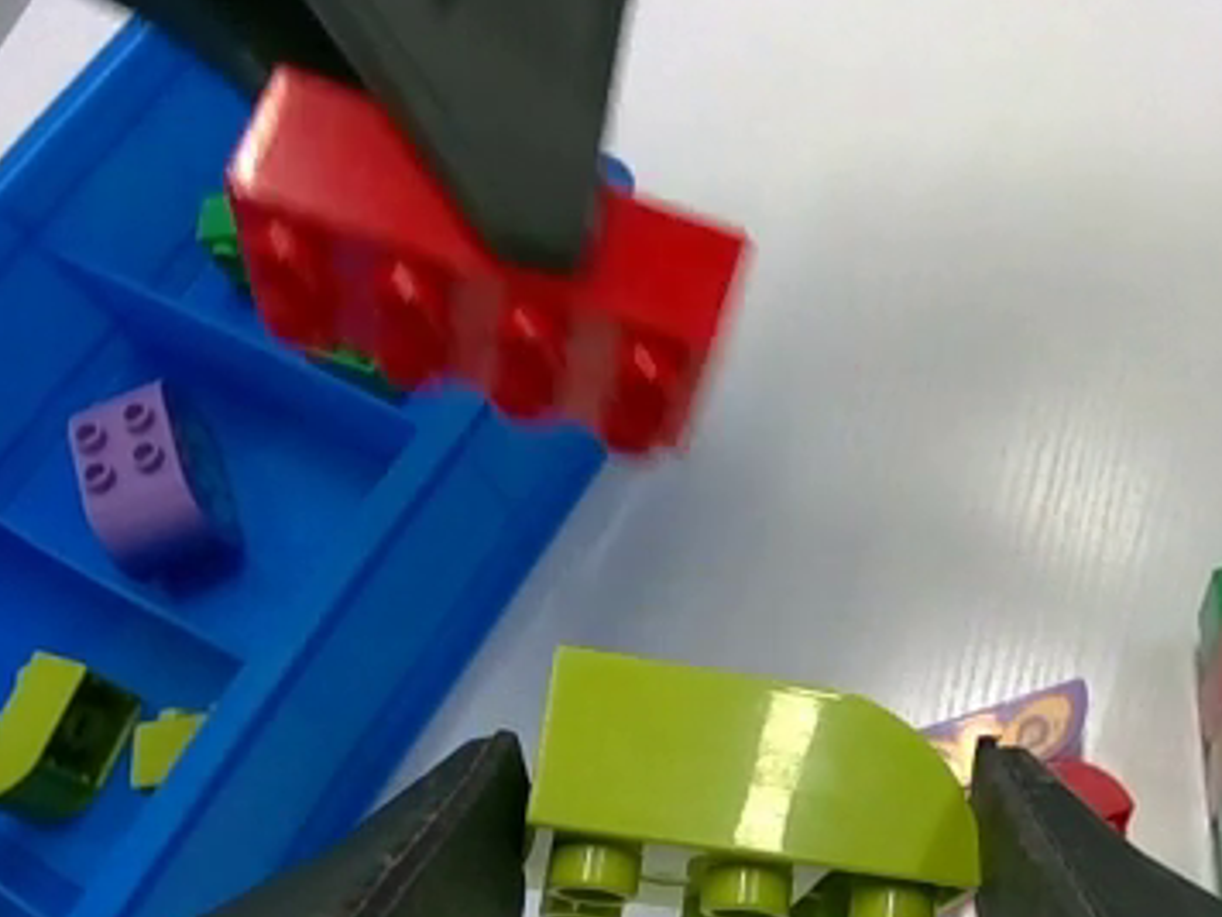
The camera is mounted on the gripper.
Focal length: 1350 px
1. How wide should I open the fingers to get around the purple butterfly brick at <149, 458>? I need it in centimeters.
I'd estimate 4.6 cm.
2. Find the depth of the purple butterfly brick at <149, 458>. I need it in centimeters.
Maybe 40.8 cm.
